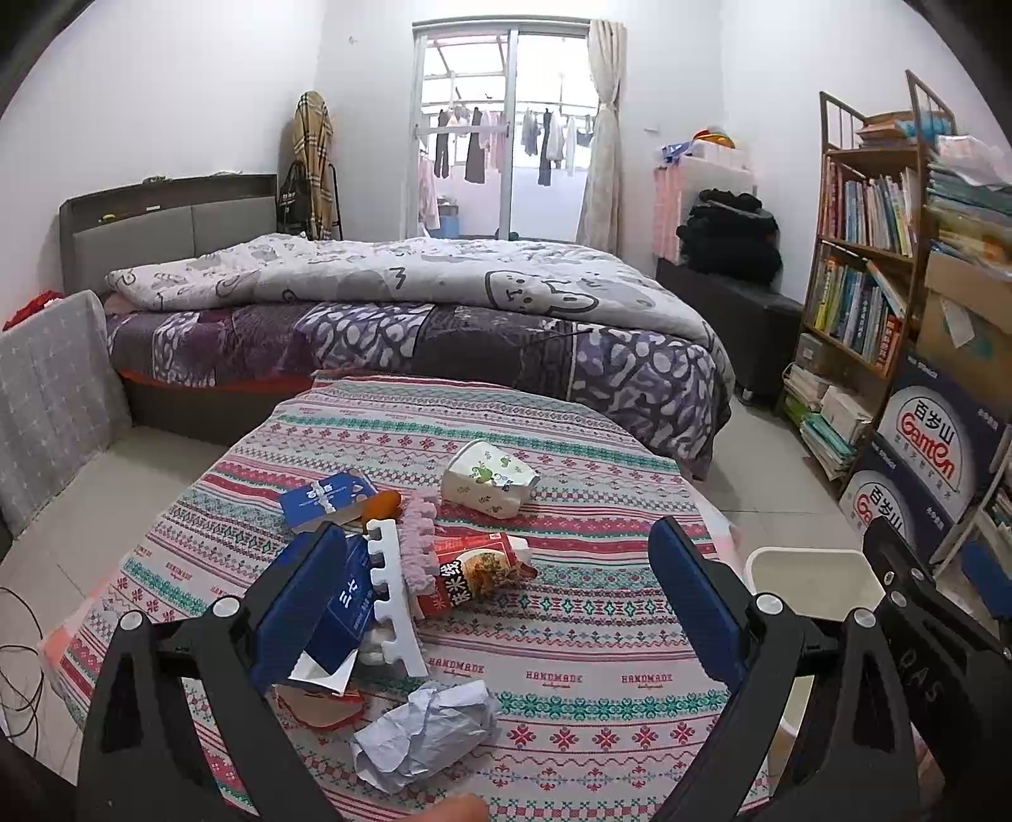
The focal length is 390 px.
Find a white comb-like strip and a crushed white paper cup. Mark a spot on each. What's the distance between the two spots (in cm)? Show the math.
White comb-like strip: at (393, 601), depth ~ 24.0 cm
Crushed white paper cup: at (487, 479), depth ~ 37.5 cm
Difference in the image plane ~ 9.1 cm
Depth difference = 37.5 - 24.0 = 13.5 cm
Distance = sqrt(difference in the image plane**2 + depth difference**2) = sqrt(9.1**2 + 13.5**2) = 16.3 cm
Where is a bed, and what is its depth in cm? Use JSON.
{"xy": [412, 317], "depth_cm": 68.6}
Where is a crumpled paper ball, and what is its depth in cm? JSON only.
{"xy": [424, 734], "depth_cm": 16.0}
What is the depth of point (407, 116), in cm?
206.9
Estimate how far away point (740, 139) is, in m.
1.56
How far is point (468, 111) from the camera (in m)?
2.12
